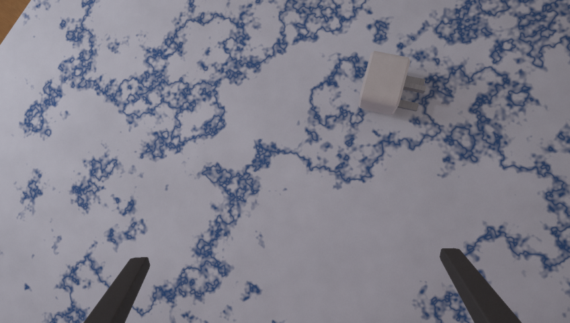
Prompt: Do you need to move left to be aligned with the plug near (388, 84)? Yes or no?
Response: No

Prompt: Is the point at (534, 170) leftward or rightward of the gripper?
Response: Right

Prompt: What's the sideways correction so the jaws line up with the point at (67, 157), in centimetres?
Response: Left: 23.3 centimetres

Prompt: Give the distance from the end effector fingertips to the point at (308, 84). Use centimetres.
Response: 24.5 centimetres

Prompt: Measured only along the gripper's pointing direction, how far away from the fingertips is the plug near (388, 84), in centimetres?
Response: 19.1 centimetres

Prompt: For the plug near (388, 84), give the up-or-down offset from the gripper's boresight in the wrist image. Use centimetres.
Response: Up: 1.1 centimetres

